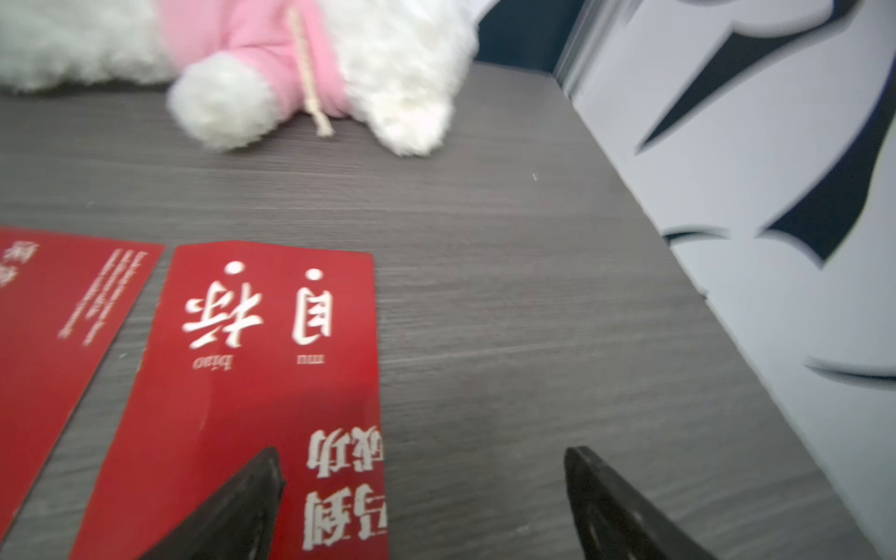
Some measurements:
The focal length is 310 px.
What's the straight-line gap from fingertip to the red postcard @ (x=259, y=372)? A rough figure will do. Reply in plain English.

Straight-line range from the fingertips to the red postcard @ (x=259, y=372): 90 mm.

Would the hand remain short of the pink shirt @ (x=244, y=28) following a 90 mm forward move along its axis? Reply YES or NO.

YES

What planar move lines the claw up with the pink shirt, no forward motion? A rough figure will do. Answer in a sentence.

The end effector points straight at the pink shirt after shifting 113 mm left and 130 mm up.

